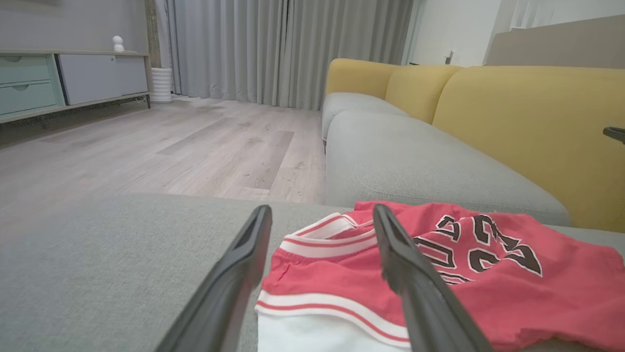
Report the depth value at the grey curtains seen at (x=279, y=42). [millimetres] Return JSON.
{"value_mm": 3353}

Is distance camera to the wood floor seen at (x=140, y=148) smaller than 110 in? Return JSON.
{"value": true}

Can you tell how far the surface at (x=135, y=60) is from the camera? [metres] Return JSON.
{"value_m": 2.318}

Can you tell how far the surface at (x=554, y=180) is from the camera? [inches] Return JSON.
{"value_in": 26.8}

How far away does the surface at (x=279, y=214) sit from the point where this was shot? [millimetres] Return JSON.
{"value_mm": 361}

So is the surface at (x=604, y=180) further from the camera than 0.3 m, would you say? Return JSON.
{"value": true}

